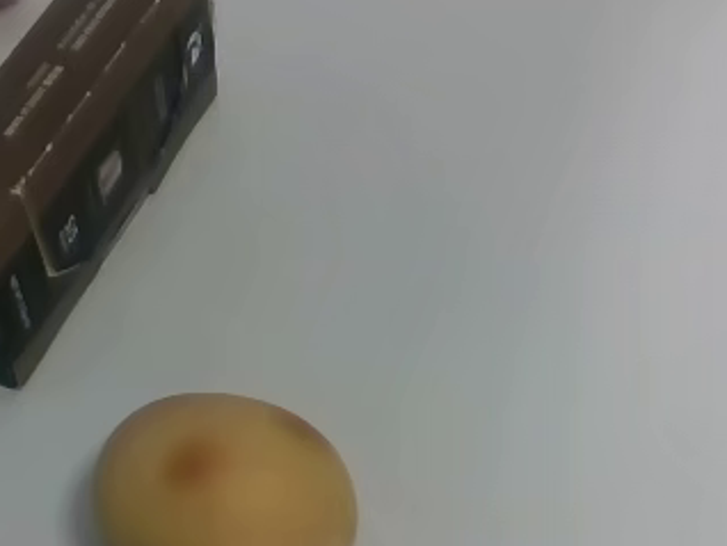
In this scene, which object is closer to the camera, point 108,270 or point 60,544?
point 60,544

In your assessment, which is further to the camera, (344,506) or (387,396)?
(387,396)

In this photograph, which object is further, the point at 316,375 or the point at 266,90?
the point at 266,90

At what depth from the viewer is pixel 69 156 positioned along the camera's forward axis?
0.42 metres

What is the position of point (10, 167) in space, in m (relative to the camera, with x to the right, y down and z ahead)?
(-0.105, -0.031, 0.408)

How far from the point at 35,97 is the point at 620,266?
0.668ft

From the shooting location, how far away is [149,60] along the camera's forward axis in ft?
1.50

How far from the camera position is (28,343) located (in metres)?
0.43

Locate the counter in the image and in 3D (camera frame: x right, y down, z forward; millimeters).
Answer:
(597,279), at (80, 3, 476)

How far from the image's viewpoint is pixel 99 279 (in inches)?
18.56

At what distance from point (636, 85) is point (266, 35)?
0.14 metres

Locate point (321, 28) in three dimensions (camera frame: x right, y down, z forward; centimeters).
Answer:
(-1.7, -9.7, 55.6)

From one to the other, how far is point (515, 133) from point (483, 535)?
172mm

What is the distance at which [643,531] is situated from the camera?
413 mm

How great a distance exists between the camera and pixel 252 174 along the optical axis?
0.51 metres

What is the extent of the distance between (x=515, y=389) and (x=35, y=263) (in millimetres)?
157

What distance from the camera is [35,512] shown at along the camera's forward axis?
412 millimetres

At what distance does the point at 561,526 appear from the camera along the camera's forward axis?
0.41 meters
